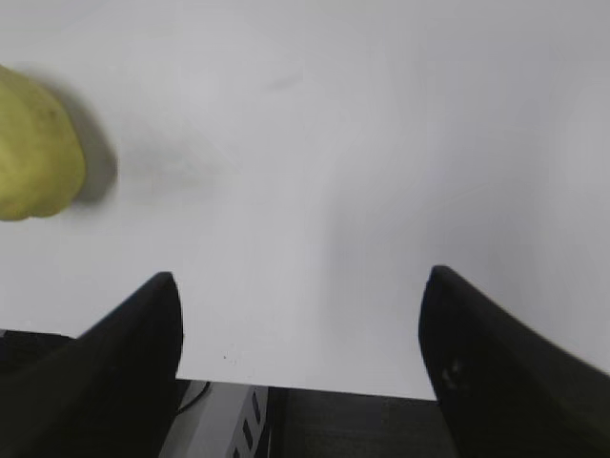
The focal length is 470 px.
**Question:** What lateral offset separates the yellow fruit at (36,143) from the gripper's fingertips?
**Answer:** Left: 12.3 centimeters.

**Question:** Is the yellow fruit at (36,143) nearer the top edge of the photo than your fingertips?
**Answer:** Yes.

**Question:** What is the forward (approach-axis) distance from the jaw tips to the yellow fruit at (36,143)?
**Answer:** ~11.9 centimeters.

